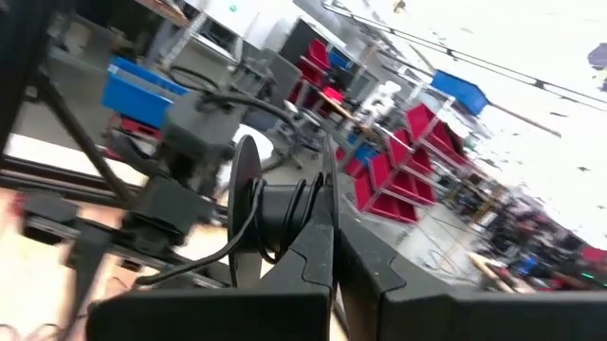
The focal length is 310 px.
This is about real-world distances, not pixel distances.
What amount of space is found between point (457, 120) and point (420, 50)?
5.873 feet

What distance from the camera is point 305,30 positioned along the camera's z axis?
463.5 cm

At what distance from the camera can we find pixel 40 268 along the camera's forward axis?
1.537 feet

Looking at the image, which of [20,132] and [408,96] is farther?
[408,96]

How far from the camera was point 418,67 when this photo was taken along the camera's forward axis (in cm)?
484.7

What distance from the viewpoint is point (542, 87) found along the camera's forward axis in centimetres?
327.3

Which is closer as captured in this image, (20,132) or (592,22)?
(20,132)

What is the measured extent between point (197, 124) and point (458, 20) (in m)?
5.044

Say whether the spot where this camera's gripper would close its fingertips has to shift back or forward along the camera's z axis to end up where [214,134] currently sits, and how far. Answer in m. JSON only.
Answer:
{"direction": "forward", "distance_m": 0.171}

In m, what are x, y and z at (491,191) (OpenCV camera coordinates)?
(2.829, 0.296, 4.613)

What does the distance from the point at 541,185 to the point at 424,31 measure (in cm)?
277.6

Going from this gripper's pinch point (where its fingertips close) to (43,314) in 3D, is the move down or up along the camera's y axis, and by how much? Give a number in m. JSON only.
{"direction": "down", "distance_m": 0.179}

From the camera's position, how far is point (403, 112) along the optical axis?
137.76 inches

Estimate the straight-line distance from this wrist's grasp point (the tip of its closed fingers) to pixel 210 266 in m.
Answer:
0.208

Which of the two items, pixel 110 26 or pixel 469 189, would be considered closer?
pixel 110 26

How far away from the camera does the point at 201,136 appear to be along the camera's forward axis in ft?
0.885

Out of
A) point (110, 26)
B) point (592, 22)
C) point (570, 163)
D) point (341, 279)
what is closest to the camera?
point (341, 279)

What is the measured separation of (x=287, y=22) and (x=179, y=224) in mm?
5169

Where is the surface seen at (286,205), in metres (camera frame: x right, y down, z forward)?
(-0.007, 0.014, 0.128)

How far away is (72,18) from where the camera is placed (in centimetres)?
264.3

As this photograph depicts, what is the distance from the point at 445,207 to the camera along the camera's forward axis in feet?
16.144

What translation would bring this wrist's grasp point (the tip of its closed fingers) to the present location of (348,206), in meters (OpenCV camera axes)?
(0.505, 0.381, 3.522)

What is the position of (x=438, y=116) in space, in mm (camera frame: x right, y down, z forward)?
(1374, -578, 3142)

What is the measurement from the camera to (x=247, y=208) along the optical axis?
12.7 cm

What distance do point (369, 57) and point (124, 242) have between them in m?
5.705

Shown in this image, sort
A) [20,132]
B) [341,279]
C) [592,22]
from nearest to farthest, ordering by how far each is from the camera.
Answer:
[341,279], [20,132], [592,22]

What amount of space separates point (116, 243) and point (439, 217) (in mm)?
5156
